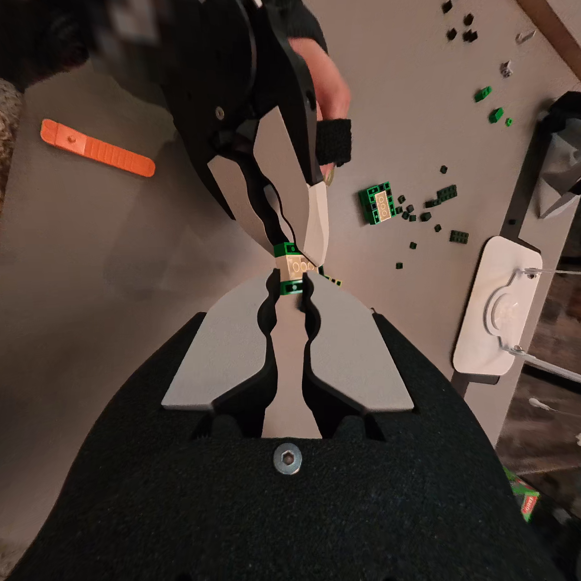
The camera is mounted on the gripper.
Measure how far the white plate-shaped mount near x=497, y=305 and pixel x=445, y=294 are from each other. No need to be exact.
about 108 millimetres
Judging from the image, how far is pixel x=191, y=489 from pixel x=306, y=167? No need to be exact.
about 131 millimetres
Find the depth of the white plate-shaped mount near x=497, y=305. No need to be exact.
about 396 millimetres
